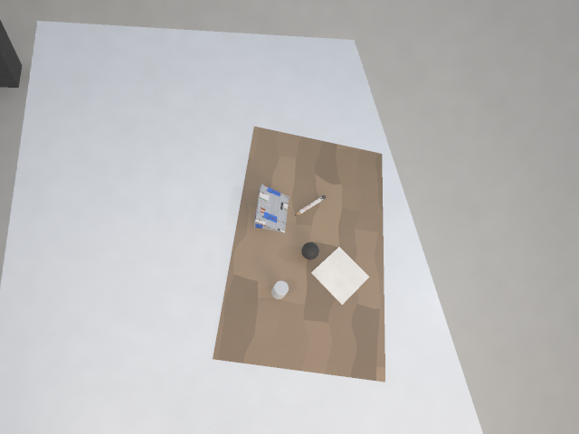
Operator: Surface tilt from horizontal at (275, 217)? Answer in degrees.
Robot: 24
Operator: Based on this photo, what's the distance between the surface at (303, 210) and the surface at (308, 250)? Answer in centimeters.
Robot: 13
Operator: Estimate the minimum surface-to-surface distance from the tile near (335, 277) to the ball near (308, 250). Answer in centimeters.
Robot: 2
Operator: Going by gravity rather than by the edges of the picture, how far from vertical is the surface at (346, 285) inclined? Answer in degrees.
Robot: 90
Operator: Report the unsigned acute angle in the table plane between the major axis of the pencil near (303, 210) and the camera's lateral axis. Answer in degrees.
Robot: 39
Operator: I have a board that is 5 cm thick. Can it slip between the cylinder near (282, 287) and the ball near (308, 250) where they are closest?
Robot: Yes
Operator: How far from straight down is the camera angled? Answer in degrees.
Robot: 30
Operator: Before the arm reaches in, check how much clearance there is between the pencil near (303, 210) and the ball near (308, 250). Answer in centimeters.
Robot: 9
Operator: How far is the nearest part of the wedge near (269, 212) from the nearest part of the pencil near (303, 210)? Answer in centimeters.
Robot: 2
